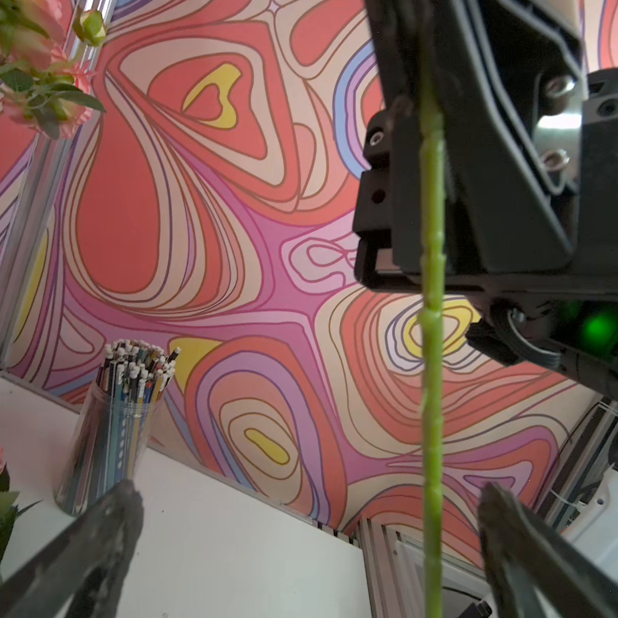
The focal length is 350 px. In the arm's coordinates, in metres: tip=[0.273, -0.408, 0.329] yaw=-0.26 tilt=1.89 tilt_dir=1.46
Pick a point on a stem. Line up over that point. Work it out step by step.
Stem: pixel (432, 123)
Spot straight below the gripper: (303, 499)
Gap right in the image ~ -0.009 m, after correcting for the viewing angle (in raw pixels, the point is right of the landing spot)
Gap up in the image ~ -0.006 m, after correcting for the viewing angle (in raw pixels, the point is above the landing spot)
Image right, in the arm's axes = (cos(yaw), sin(yaw)) = (cos(-0.26), sin(-0.26)) = (0.966, -0.257)
Image up, in the arm's axes = (-sin(yaw), cos(yaw)) = (0.257, 0.966)
Move = gap right * image right + gap up * image up = -0.009 * (0.966, -0.257) + (-0.006) * (0.257, 0.966) = (-0.010, -0.003) m
Goal = tip + move = (0.273, -0.408) + (-0.010, -0.003) = (0.263, -0.411) m
Distance to move = sqrt((-0.010)**2 + (-0.003)**2) = 0.010 m
Already lined up (within 0.02 m)? 0.010 < 0.02, so yes
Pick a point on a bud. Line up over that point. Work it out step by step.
Bud: pixel (89, 24)
Spot straight below the gripper: (303, 499)
Gap right in the image ~ -0.296 m
Gap up in the image ~ 0.270 m
Image right, in the arm's axes = (cos(yaw), sin(yaw)) = (cos(-0.26), sin(-0.26)) = (0.966, -0.257)
Image up, in the arm's axes = (-sin(yaw), cos(yaw)) = (0.257, 0.966)
Move = gap right * image right + gap up * image up = -0.296 * (0.966, -0.257) + 0.270 * (0.257, 0.966) = (-0.217, 0.337) m
Goal = tip + move = (0.273, -0.408) + (-0.217, 0.337) = (0.056, -0.071) m
Distance to move = sqrt((-0.217)**2 + 0.337**2) = 0.401 m
Already lined up (within 0.02 m)? 0.401 >= 0.02, so no
